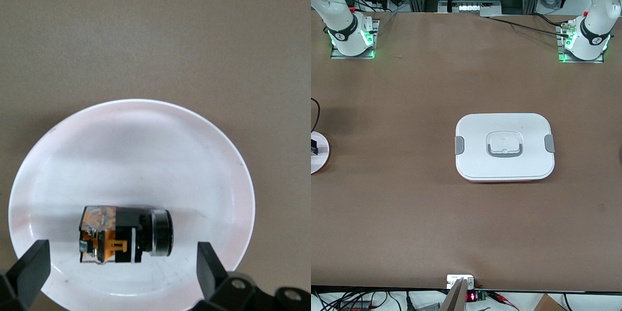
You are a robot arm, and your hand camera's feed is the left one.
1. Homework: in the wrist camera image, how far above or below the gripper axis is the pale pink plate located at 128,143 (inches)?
up by 2.6
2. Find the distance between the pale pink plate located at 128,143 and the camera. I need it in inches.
7.4
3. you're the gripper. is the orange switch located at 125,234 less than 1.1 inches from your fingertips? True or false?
True
